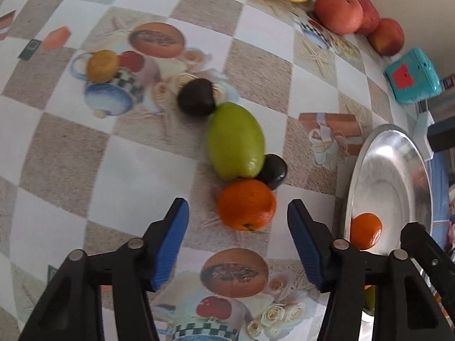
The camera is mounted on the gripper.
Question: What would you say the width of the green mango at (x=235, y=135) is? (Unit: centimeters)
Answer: around 3.7 cm

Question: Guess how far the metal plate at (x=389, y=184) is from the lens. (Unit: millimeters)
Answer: around 228 mm

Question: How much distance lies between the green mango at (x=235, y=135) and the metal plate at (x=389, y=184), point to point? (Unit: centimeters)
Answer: around 23.4 cm

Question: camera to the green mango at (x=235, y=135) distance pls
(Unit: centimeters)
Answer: around 13.0 cm

